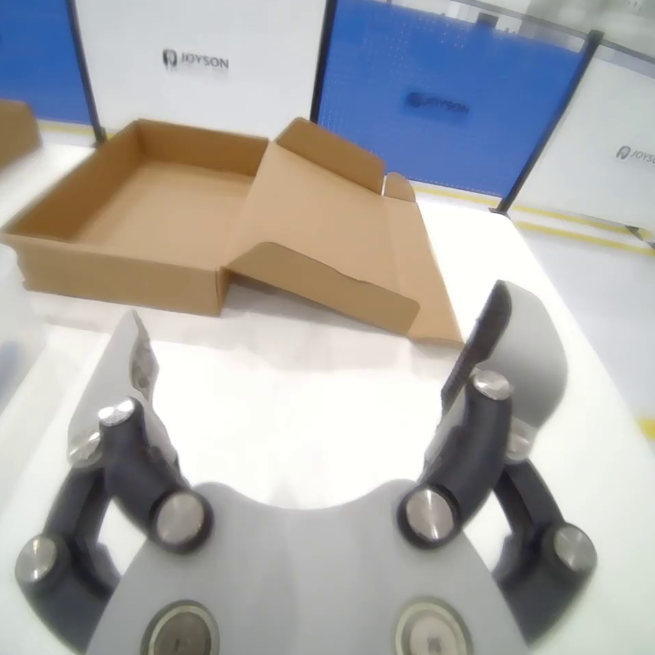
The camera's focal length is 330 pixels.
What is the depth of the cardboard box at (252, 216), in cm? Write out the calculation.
Actual size ≈ 49.0 cm
Opposite edges: (49, 192), (426, 237)
Size in pixels = sqrt((426 - 49)^2 + (237 - 192)^2) = 380 px
Depth = focal length * actual size / size in pixels = 330 * 49.0 / 380 = 42.6 cm
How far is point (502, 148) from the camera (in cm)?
220.5
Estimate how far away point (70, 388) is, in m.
0.27
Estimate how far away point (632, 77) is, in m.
1.83
